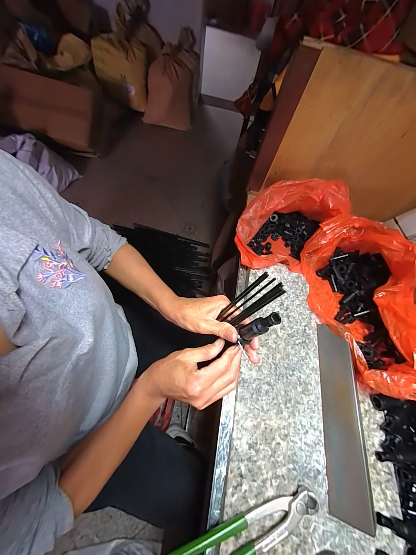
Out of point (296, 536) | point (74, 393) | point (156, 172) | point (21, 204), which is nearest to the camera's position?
point (21, 204)

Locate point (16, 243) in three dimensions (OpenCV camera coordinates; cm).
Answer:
(-17.8, -3.1, 19.0)

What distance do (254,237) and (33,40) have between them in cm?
200.0

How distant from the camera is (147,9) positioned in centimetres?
140.7

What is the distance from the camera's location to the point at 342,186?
43.5cm

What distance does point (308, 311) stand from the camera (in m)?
0.419

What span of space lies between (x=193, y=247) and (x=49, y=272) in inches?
45.82

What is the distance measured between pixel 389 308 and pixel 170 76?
206.4cm

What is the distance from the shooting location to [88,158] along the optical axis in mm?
1454

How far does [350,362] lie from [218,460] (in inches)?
10.33

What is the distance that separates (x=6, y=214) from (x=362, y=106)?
1.881 feet

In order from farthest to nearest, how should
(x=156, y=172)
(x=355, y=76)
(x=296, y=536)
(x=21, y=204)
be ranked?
1. (x=156, y=172)
2. (x=355, y=76)
3. (x=296, y=536)
4. (x=21, y=204)

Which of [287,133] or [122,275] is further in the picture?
[287,133]

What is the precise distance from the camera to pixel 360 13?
1.456 feet

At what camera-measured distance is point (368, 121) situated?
1.305 ft

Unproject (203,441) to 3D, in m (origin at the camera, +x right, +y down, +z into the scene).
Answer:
(-0.016, 0.590, 0.733)

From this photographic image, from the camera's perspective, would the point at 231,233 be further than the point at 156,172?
No

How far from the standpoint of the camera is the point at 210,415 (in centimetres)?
79.4

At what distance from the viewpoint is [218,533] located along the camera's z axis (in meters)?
0.251

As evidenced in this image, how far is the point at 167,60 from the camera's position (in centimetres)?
149.0

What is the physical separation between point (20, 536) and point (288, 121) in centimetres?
71.5

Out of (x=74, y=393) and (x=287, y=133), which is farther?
(x=287, y=133)

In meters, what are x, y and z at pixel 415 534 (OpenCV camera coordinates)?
(0.275, 0.342, 0.271)
